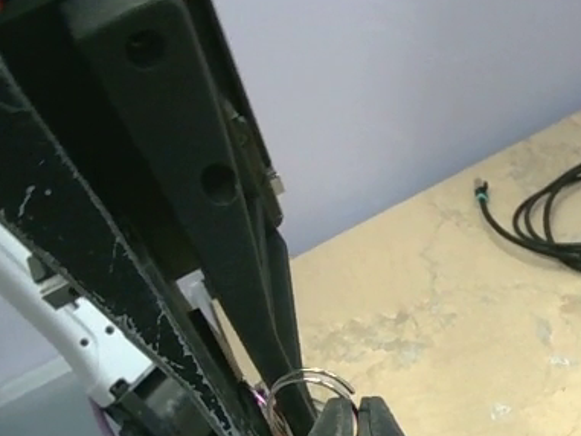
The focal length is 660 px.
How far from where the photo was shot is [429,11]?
0.748 m

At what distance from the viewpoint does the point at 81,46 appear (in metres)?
0.130

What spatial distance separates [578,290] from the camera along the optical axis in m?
0.584

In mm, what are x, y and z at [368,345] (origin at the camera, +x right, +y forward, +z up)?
(76, 631, -123)

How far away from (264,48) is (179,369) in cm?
59.3

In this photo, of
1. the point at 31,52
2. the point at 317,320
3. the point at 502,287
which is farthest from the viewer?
the point at 317,320

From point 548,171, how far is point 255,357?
674 mm

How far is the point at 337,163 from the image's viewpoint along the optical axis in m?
0.789

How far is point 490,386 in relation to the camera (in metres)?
0.534

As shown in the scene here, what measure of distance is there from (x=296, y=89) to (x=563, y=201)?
314 millimetres

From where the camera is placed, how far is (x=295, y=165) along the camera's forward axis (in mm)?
773

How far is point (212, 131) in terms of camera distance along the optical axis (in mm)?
147

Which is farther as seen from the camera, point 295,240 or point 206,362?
point 295,240

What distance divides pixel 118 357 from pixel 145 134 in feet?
1.134

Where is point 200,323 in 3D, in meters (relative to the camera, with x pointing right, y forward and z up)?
(-0.021, 0.162, -0.026)

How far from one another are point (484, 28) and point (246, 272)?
0.704 m

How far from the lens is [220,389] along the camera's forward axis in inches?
6.13

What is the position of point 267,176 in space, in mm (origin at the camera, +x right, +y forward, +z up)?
(-6, 198, 12)

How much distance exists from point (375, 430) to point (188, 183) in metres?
0.068

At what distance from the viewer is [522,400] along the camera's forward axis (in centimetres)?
51.2

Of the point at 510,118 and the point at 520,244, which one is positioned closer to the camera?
the point at 520,244

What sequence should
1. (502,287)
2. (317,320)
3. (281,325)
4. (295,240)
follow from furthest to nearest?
(295,240) → (317,320) → (502,287) → (281,325)
